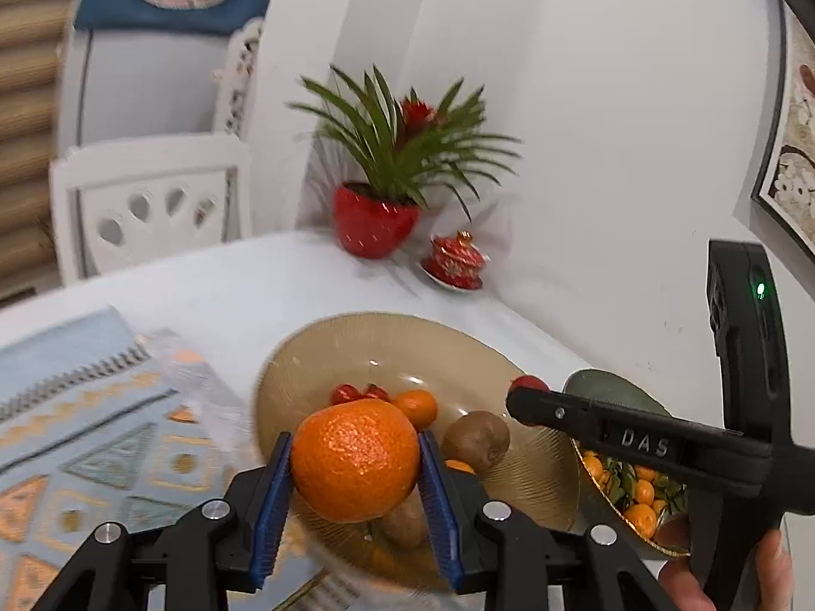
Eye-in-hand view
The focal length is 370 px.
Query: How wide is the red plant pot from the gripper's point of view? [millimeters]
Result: 132 mm
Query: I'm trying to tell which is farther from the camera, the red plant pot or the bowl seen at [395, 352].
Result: the red plant pot
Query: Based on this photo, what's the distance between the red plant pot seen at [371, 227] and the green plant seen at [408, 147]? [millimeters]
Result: 148 mm
